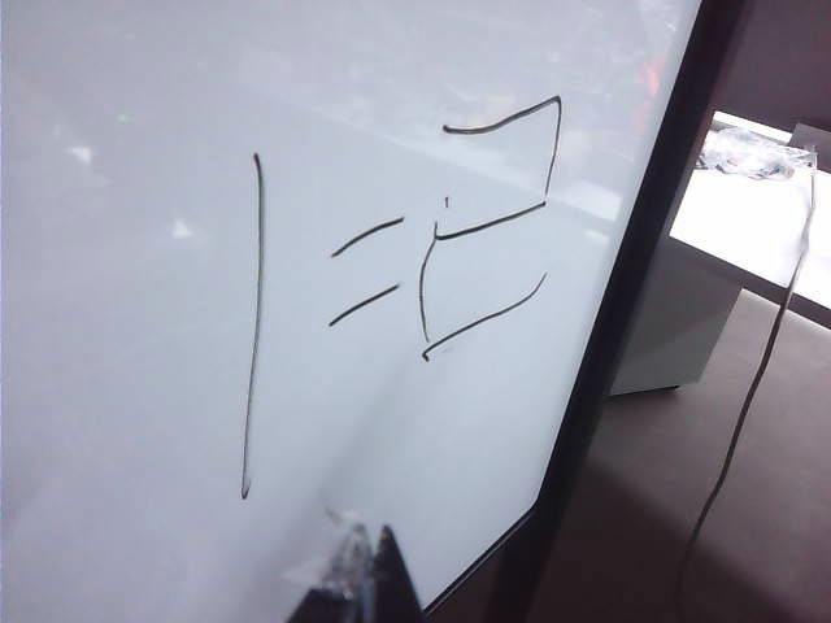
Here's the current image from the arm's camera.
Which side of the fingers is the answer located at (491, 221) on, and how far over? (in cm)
3.5 centimeters to the right.
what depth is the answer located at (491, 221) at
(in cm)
Maybe 25.3 centimeters.
